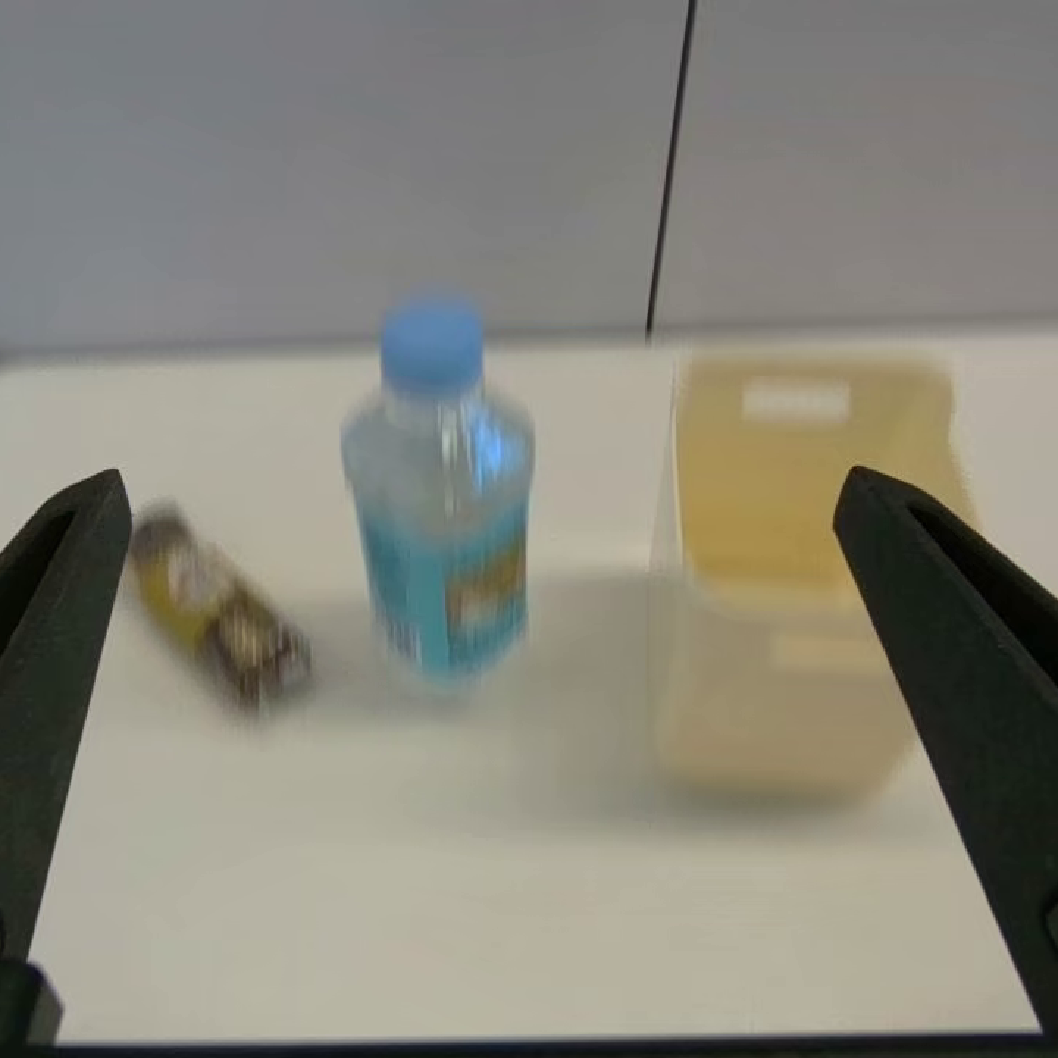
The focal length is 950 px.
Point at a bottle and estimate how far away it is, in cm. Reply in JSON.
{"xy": [440, 438], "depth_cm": 30.7}
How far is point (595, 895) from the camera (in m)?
0.35
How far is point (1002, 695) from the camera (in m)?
0.09
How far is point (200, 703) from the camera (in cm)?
41.6
